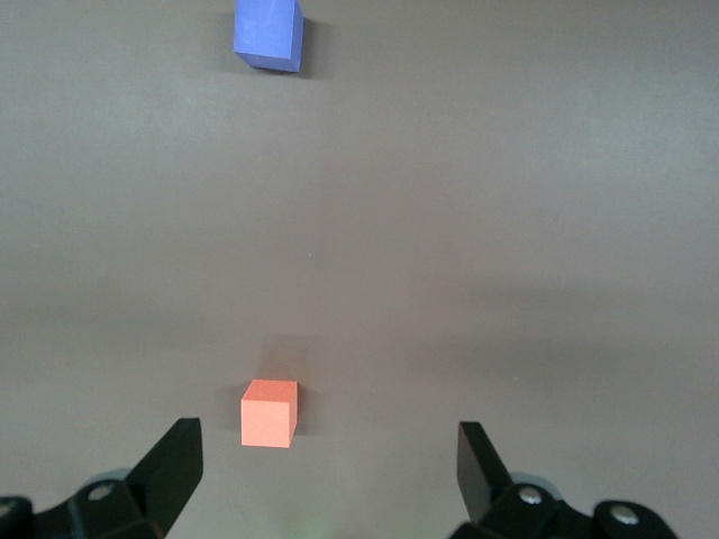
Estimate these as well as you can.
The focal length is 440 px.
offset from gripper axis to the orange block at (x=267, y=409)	10.1 cm to the left, 15.1 cm down
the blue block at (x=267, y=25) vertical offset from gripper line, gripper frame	27.5 cm up
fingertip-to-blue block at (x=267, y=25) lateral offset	8.2 cm to the left
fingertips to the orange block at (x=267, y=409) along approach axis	35.2 cm
